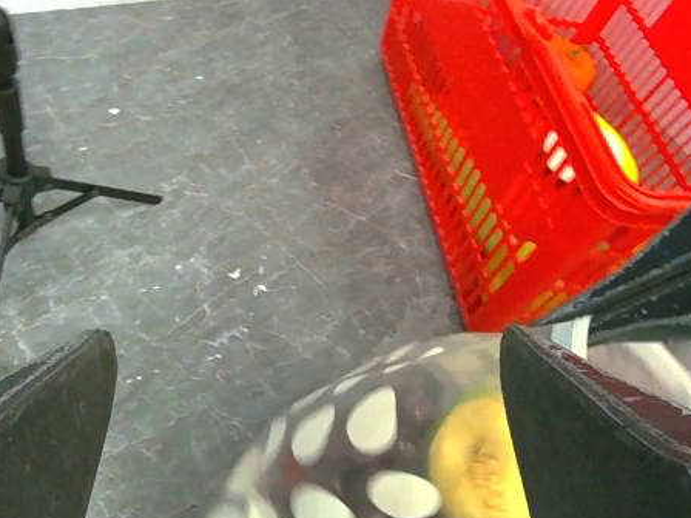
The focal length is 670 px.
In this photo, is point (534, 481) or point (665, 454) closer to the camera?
point (665, 454)

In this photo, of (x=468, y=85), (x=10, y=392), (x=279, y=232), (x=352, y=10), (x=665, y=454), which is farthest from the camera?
(x=352, y=10)

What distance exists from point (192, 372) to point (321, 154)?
26.1 centimetres

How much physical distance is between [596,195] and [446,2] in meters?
0.261

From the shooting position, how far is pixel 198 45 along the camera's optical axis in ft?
2.253

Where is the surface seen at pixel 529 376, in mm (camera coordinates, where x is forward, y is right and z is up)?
(132, 36, -23)

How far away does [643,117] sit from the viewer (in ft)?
2.434

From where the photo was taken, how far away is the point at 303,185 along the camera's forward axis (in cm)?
62.1

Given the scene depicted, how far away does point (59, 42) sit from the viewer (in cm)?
63.4

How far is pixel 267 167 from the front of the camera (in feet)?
2.039

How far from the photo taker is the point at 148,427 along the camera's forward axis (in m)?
0.458

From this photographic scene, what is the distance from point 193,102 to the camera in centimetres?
64.0

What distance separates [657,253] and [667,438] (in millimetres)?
137

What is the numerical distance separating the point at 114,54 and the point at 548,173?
438 mm

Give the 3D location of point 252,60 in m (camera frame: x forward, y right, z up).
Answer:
(0.698, -0.099, 0.209)

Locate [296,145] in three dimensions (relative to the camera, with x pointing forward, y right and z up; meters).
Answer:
(0.647, -0.048, 0.110)

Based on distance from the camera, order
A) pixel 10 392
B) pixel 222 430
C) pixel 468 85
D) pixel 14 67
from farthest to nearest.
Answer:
pixel 468 85
pixel 222 430
pixel 14 67
pixel 10 392

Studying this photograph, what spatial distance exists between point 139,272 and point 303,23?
0.380 meters

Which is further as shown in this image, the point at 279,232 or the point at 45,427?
the point at 279,232

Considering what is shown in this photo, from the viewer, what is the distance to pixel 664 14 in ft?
2.357

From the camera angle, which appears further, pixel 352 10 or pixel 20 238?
pixel 352 10

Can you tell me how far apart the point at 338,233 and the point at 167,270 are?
157 mm

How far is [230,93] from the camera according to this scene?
662 mm
